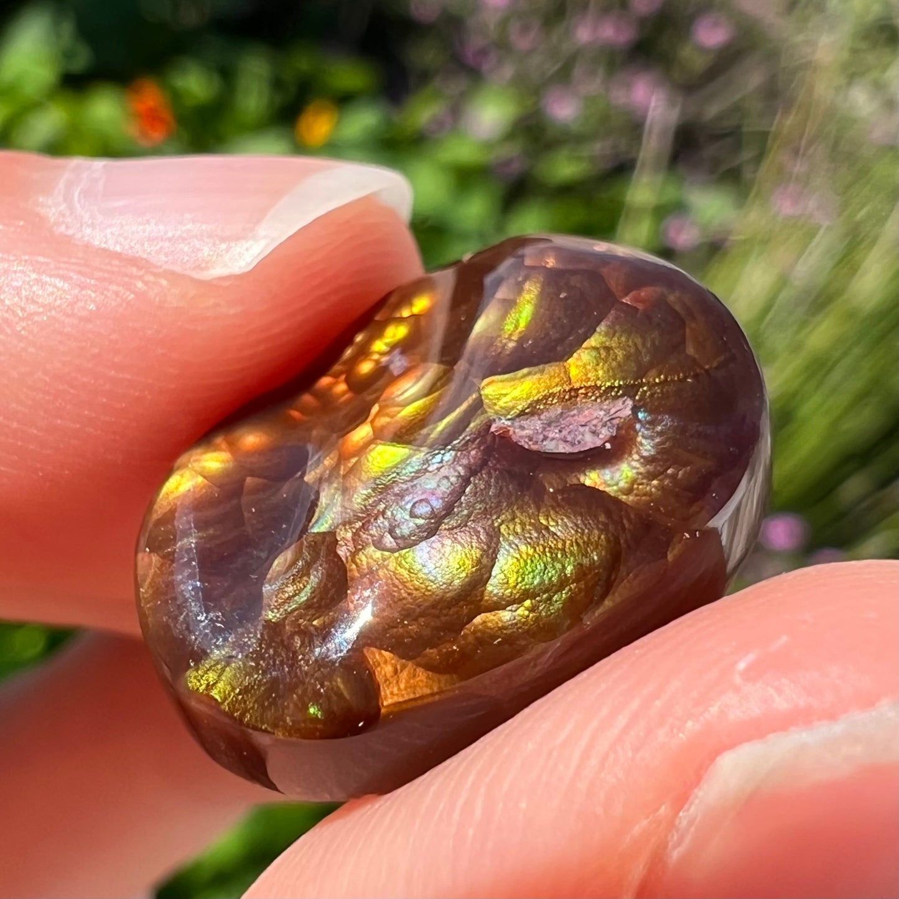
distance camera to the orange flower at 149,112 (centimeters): 72.7
